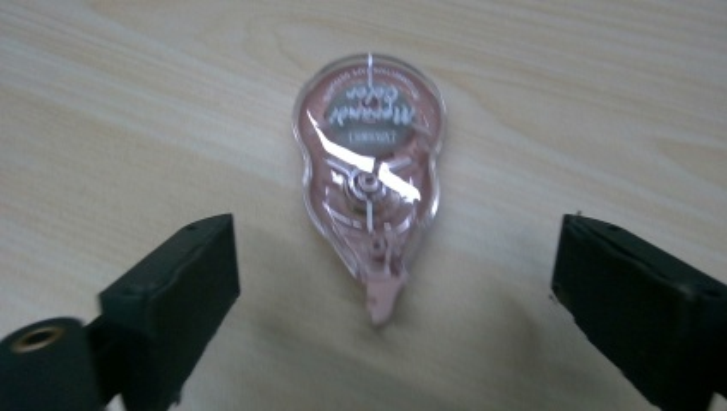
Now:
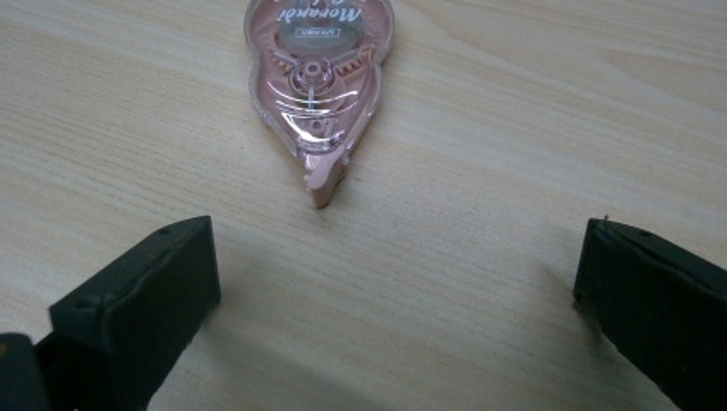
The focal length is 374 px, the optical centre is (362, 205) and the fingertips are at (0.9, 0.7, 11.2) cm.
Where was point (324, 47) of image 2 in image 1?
[380, 153]
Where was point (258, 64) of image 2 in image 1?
[311, 169]
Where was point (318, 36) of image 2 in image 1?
[373, 142]
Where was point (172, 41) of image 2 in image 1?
[217, 128]
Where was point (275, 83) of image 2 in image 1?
[329, 190]
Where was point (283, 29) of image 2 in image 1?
[336, 133]
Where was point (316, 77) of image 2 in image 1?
[374, 192]
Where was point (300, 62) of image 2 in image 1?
[356, 173]
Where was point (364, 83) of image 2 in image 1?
[420, 187]
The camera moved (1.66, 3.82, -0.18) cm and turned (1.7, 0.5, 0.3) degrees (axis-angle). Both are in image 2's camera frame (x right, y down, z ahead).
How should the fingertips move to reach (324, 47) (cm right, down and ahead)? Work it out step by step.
Match in image 1: (380, 153)
Lens distortion: small
Without the rotation = (380, 153) rotated by (-1.7, -0.5, -0.3) degrees = (376, 164)
Parallax in y = 164 − 47 = 117 px
Pixels from centre = 164 − 205 = -41 px
Depth = (focal length × move down − pixels from centre × move ahead) / parallax = (374 × 3.82 − (-41) × (-0.18)) / 117 = (1428.68 − 7.38) / 117 = 1421.3 / 117 = 12.1 cm
Right of the camera = (x − centre x) × depth / focal length = (324 − 362) × 12.1 / 374 = -1.2 cm
Down from the camera = (y − centre y) × depth / focal length = (47 − 205) × 12.1 / 374 = -5.1 cm
Offset = (right, down, depth) − fingertips = (-1.2, -5.1, 12.1) − (0.9, 0.7, 11.2) = (-2.1, -5.8, 0.9) cm
Between the fingers? no
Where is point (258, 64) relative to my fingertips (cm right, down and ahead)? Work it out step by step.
Match in image 1: (311, 169)
Lens distortion: small
Without the rotation = (311, 169) rotated by (-1.7, -0.5, -0.3) degrees = (308, 180)
Parallax in y = 180 − 64 = 116 px
Pixels from centre = 180 − 205 = -25 px
Depth = (focal length × move down − pixels from centre × move ahead) / parallax = (374 × 3.82 − (-25) × (-0.18)) / 116 = (1428.68 − 4.5) / 116 = 1424.18 / 116 = 12.3 cm
Right of the camera = (x − centre x) × depth / focal length = (258 − 362) × 12.3 / 374 = -3.4 cm
Down from the camera = (y − centre y) × depth / focal length = (64 − 205) × 12.3 / 374 = -4.6 cm
Offset = (right, down, depth) − fingertips = (-3.4, -4.6, 12.3) − (0.9, 0.7, 11.2) = (-4.3, -5.3, 1.1) cm
Between the fingers? no
